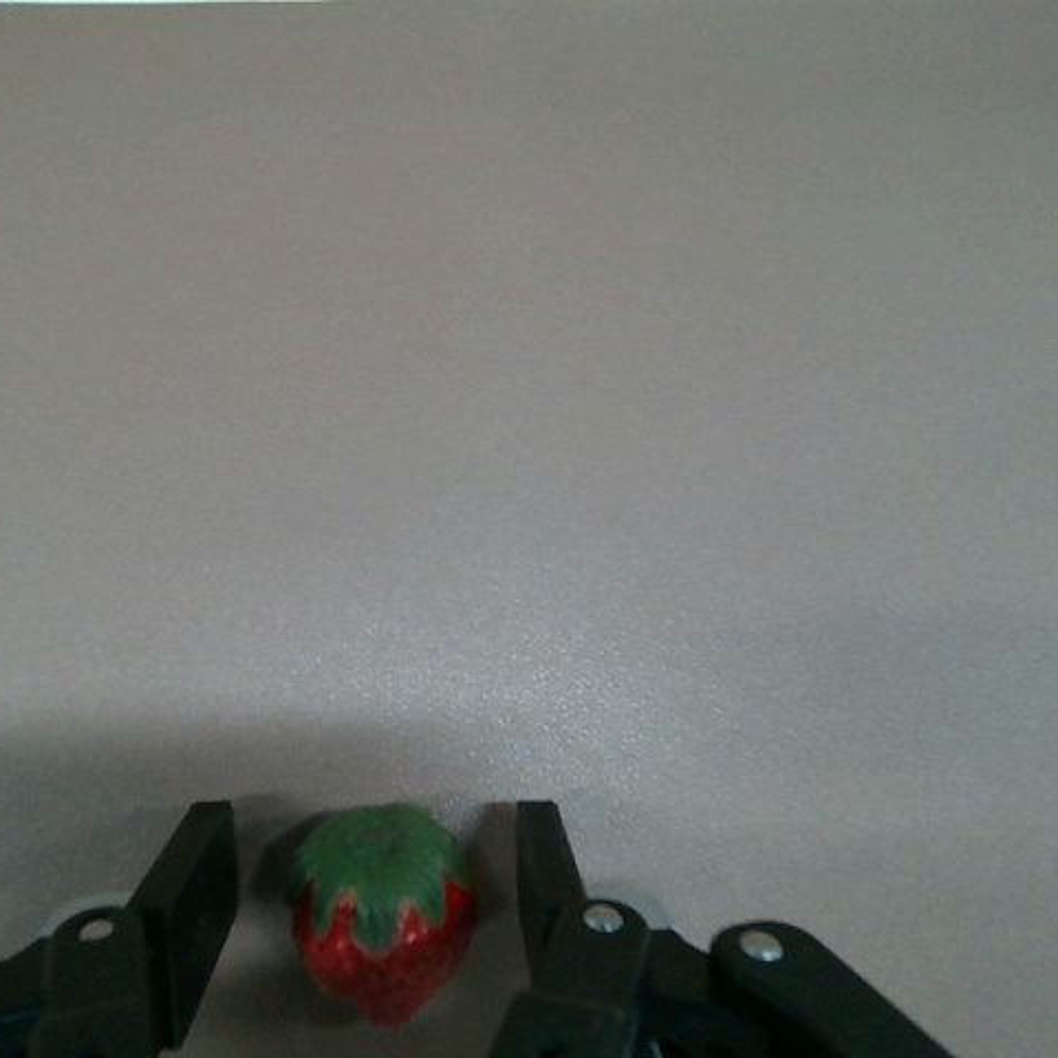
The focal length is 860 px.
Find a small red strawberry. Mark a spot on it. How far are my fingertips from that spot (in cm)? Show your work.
Where the fingertips would meet: at (377, 843), depth ≈ 16.4 cm
Small red strawberry: at (386, 904), depth ≈ 13.4 cm
Ahead = object depth - fingertip depth = 13.4 - 16.4 = -3.0 cm
Right of the fingertips ≈ 0.4 cm
Down from the fingertips ≈ -0.1 cm
Total distance = √(ahead² + right² + down²) = √((-3.0)² + 0.4² + (-0.1)²) = 3.0 cm
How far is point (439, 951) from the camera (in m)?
0.136
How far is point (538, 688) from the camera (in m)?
0.171
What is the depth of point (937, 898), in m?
0.168
